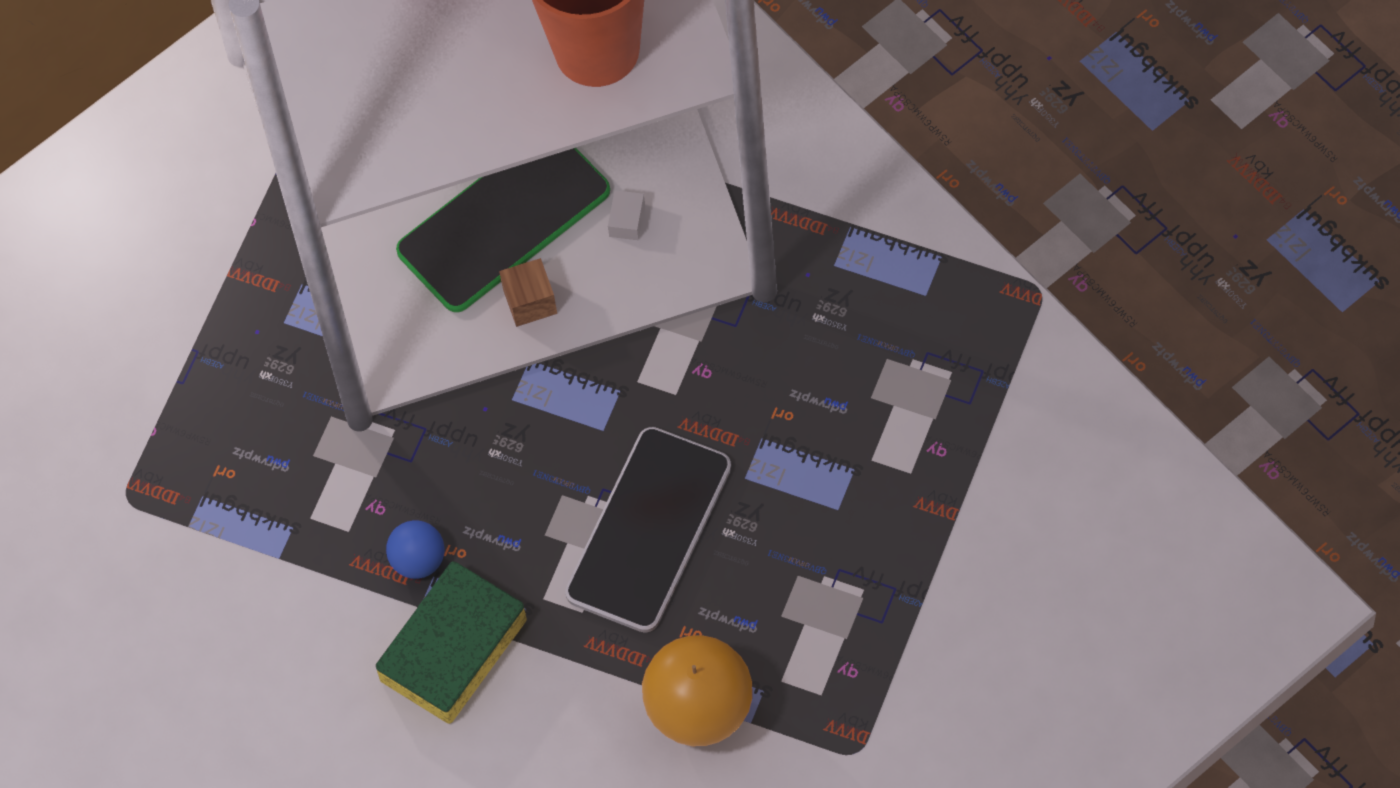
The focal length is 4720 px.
Measure how far the phone near (648, 529) and the cube near (528, 292) are from each other. Answer in m. about 0.19m
What distance separates the ball near (415, 549) from the camera in m? about 3.22m
If you measured straight from the sponge near (451, 642) to the ball near (415, 549) with a ruler, what would you get in m? about 0.07m
How far is the sponge near (451, 642) from where the picture was taken in m? about 3.20m
From the camera, how far is the phone near (648, 529) in m? about 3.25m
